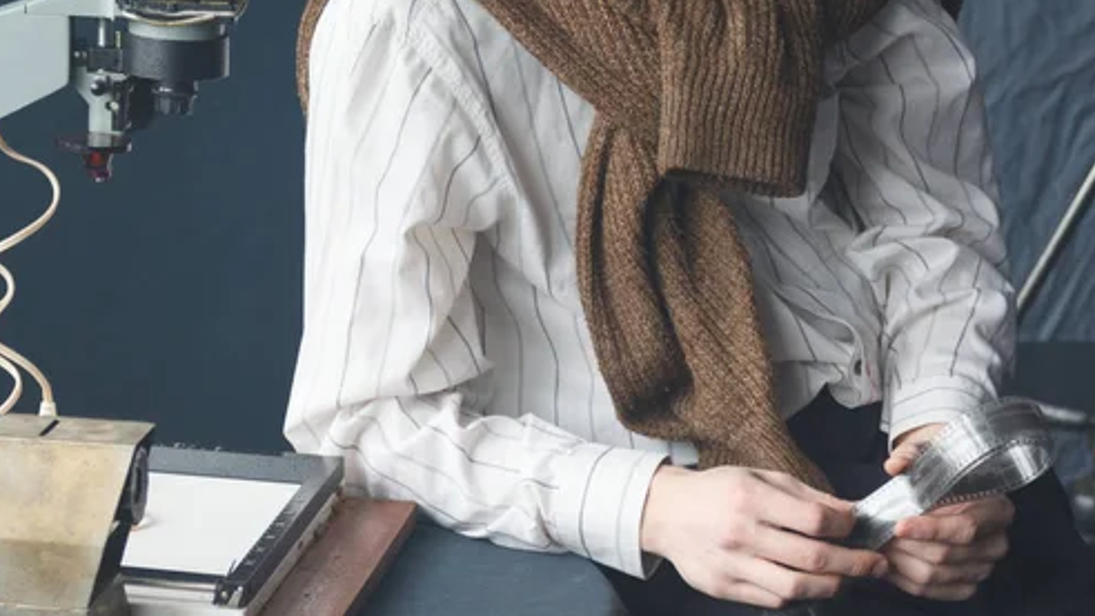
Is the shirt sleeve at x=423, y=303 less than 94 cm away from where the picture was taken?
No
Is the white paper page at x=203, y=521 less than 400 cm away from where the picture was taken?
Yes
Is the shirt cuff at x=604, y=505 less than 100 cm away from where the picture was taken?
No
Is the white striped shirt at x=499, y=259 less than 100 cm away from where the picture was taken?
No
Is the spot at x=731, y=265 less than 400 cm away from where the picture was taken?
Yes
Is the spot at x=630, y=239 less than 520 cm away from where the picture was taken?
Yes
